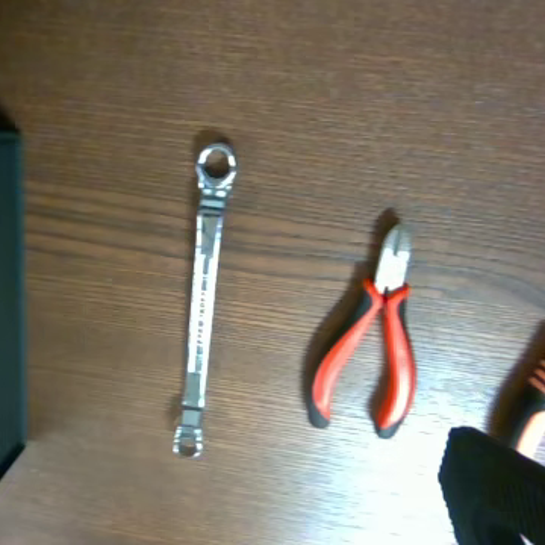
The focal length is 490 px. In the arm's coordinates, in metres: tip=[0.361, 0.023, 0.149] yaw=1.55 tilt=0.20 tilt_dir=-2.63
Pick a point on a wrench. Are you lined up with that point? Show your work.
Wrench: pixel (214, 186)
Where the gripper would land: (239, 261)
Error right in the picture ≈ -0.013 m
Error up in the picture ≈ 0.039 m
Picture right, in the arm's axes = (cos(yaw), sin(yaw)) = (cos(1.55), sin(1.55)) = (0.021, 1.000)
Picture up, in the arm's axes = (-sin(yaw), cos(yaw)) = (-1.000, 0.021)
Move = error right × picture right + error up × picture up = -0.013 × (0.021, 1.000) + 0.039 × (-1.000, 0.021) = (-0.039, -0.012) m
Goal = tip + move = (0.361, 0.023) + (-0.039, -0.012) = (0.322, 0.011) m
Distance to move = √((-0.039)² + (-0.012)²) = 0.041 m
Lined up (within 0.02 m)? 0.041 ≥ 0.02, so no
